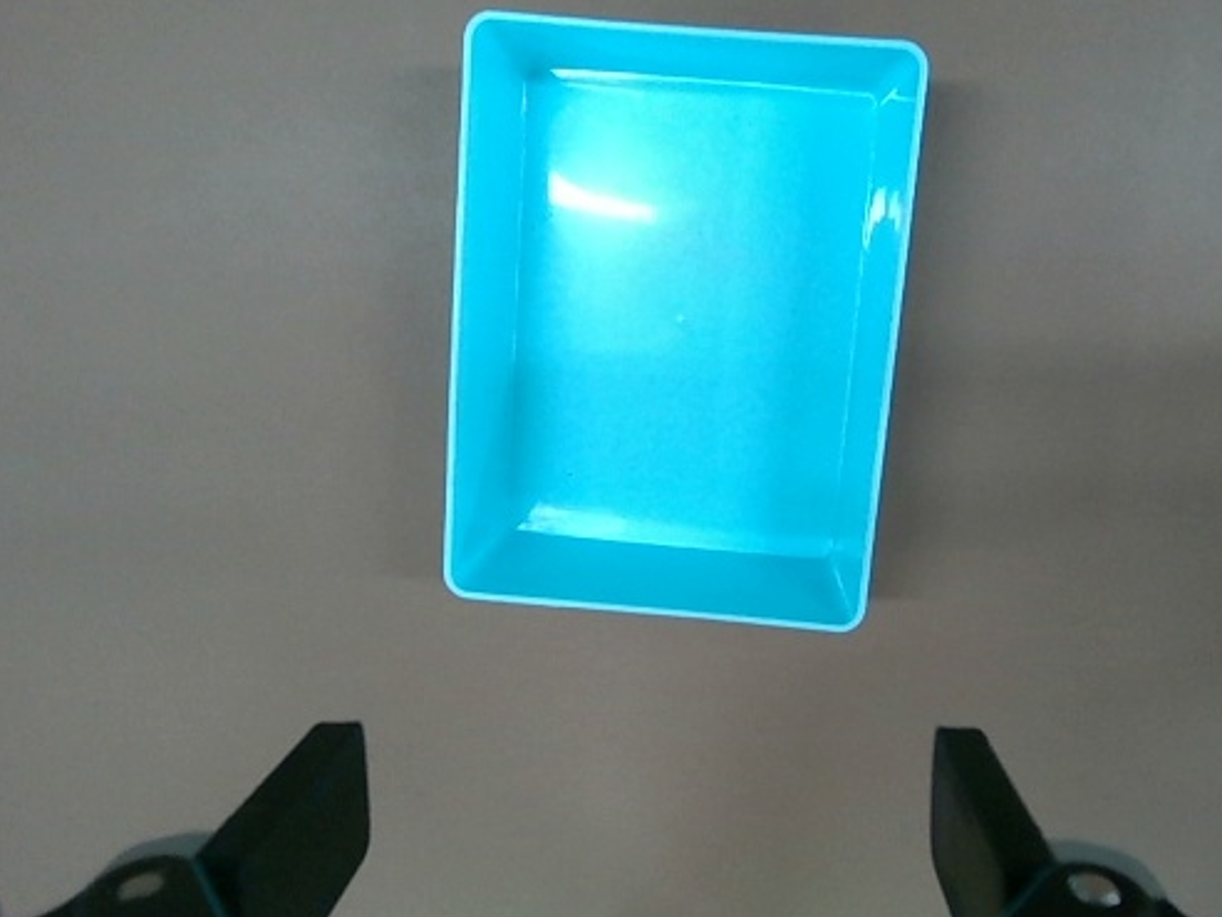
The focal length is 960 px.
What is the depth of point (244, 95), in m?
0.604
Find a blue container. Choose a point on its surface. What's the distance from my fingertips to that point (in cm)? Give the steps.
Where the fingertips would meet: pixel (649, 782), depth ≈ 16.4 cm
Blue container: pixel (687, 197), depth ≈ 60.7 cm
Ahead = object depth - fingertip depth = 60.7 - 16.4 = 44.3 cm
Right of the fingertips ≈ -0.3 cm
Down from the fingertips ≈ -20.3 cm
Distance = √(ahead² + right² + down²) = √(44.3² + (-0.3)² + (-20.3)²) = 48.7 cm
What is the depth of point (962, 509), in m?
0.636
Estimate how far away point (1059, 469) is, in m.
0.629
